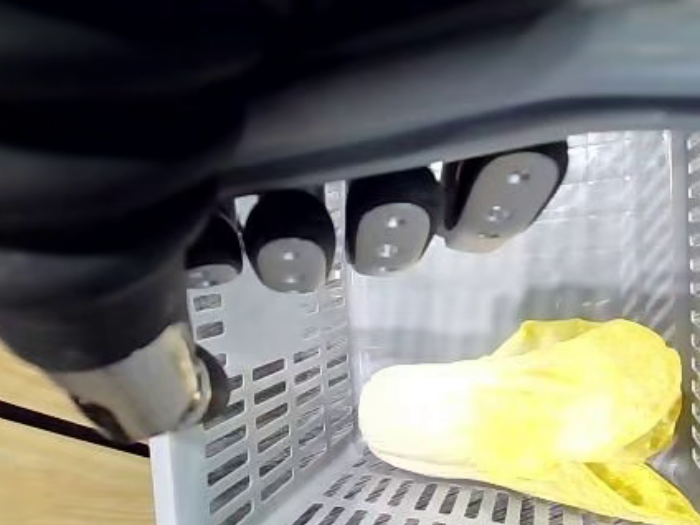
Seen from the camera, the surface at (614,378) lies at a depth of 0.29 m.
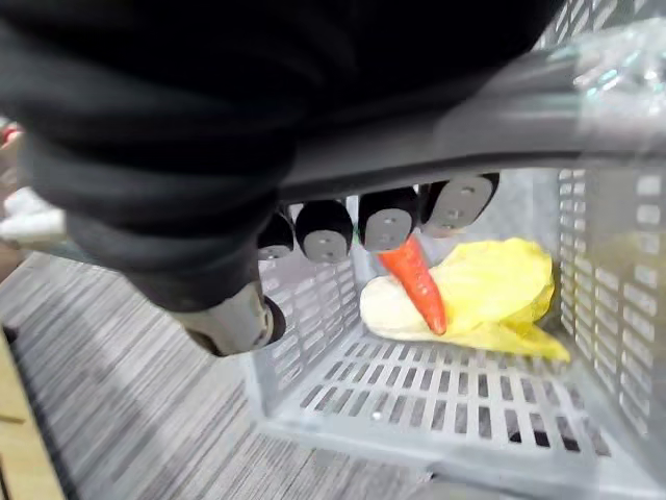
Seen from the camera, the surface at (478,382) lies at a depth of 0.25 m.
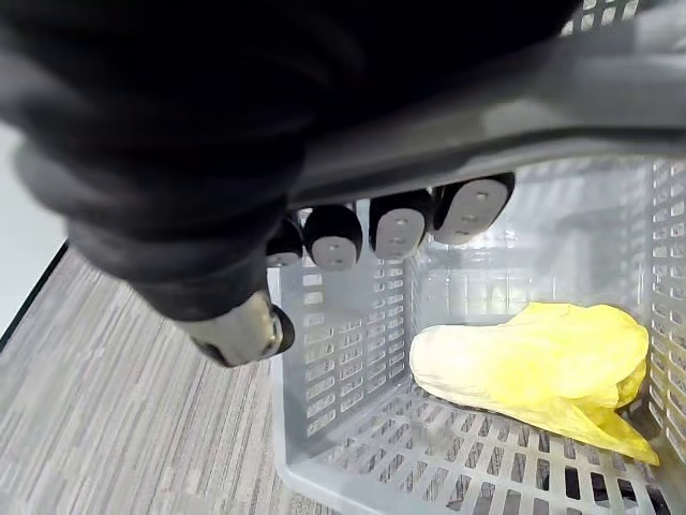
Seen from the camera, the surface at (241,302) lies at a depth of 0.08 m.
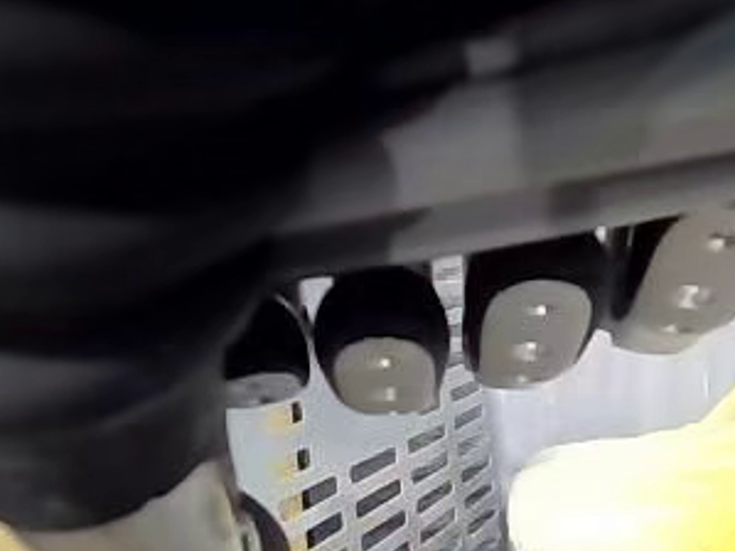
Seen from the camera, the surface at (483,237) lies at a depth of 0.07 m.
